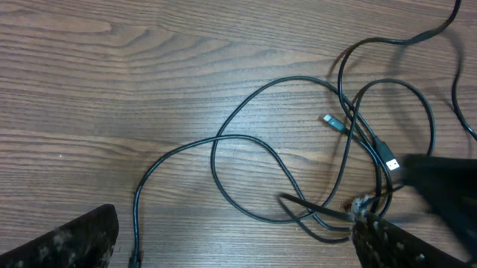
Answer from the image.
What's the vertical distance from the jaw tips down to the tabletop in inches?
7.1
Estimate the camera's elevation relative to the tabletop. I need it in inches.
10.8
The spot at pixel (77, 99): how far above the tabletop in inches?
0.0
